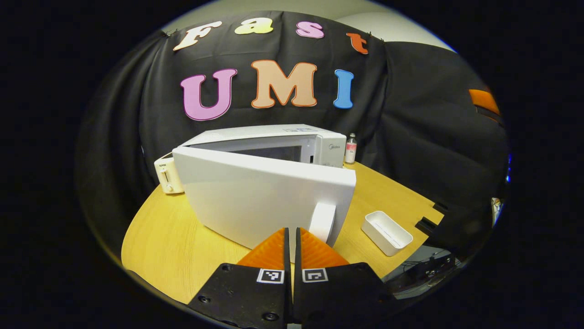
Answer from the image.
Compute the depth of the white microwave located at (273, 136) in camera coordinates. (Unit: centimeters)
30
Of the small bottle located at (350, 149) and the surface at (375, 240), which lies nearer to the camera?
surface at (375, 240)
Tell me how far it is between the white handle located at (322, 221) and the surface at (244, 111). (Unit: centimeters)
65
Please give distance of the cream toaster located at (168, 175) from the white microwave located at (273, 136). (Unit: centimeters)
44
